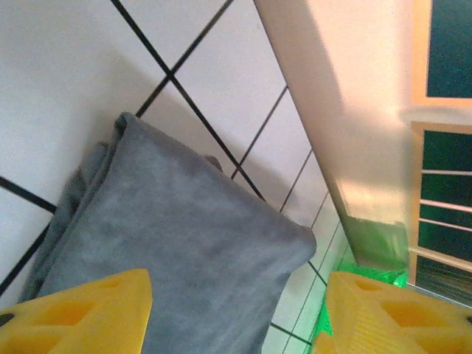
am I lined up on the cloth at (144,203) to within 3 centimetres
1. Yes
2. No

2. No

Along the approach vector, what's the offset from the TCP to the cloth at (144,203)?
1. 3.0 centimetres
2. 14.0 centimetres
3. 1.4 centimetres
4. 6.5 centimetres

4. 6.5 centimetres

